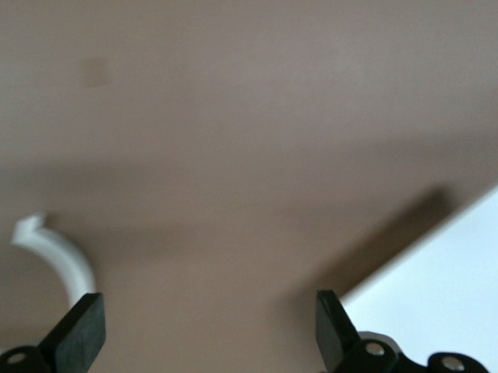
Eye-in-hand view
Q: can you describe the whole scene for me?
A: two black gripper fingers poke in from the bottom edge over a plain brownish surface. there's a blurry curved white object at the lower left and a flat white shape with a straight edge at the lower right, with a dark shadow beside it. the background is out of focus.
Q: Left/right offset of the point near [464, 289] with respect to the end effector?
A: Right: 30.4 cm.
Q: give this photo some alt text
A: black gripper fingers above a blurry brown surface with a curved white object and a flat white shape.
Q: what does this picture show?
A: it shows a close view past a gripper's black fingers at a tan-brown surface with a curved white thing on the left and a white straight-edged thing on the right.
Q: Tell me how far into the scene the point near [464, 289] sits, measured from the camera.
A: 45.6 cm.
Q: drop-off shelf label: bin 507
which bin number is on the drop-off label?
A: the drop-off label says bin 507.
